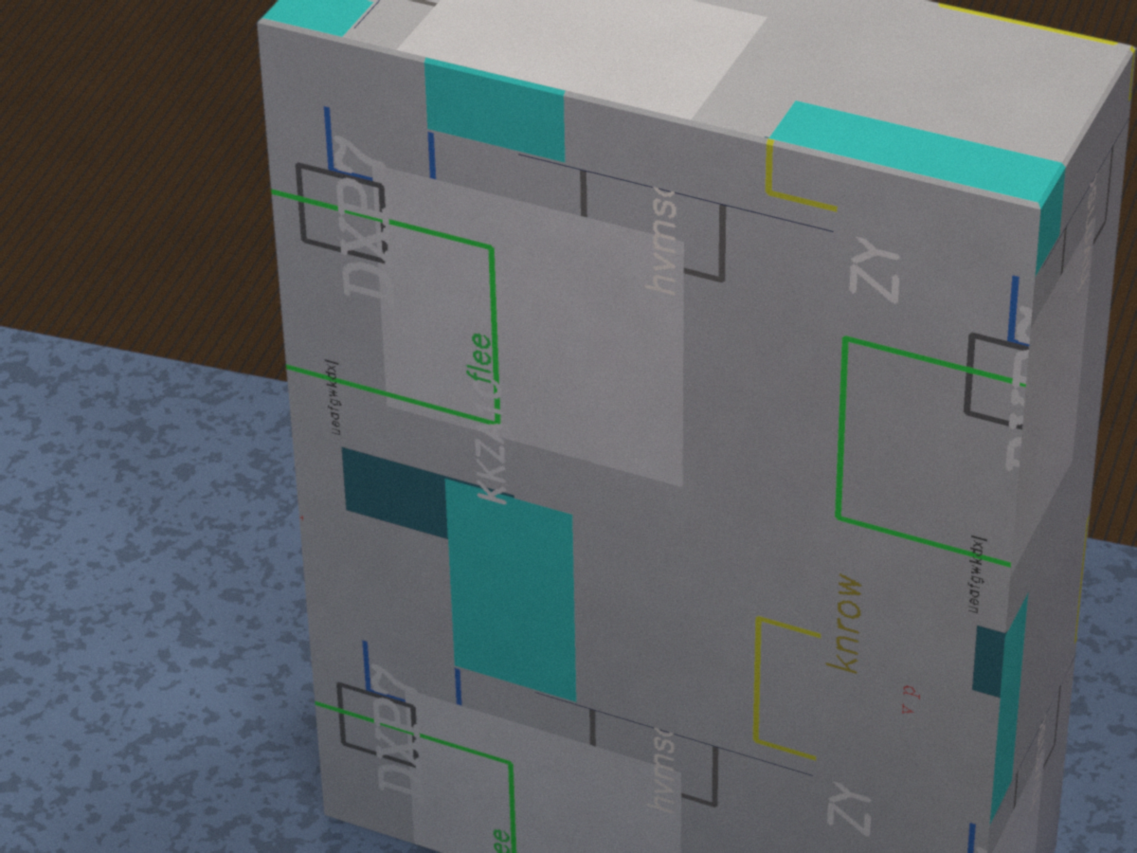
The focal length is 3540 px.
[request] Checking: how far is the surface at (157, 47) from my camera right now? A rough figure will do.
[reply] ~98 inches
[request] camera-to-surface at (280, 370) minus camera-to-surface at (687, 808)? A rough figure will do.
[reply] ~56 inches
[request] Checking: how far is the box at (693, 414) from my camera right now? A rough figure will do.
[reply] ~28 inches
[request] how far away is the surface at (360, 583) from the box at (693, 414)
A rough figure will do.
[reply] ~4 inches
[request] Compute the depth of the surface at (360, 583) in camera coordinates. A rough figure will do.
[reply] ~31 inches
[request] Along the viewing direction, how far away is the surface at (956, 60)? A rough figure will do.
[reply] ~27 inches
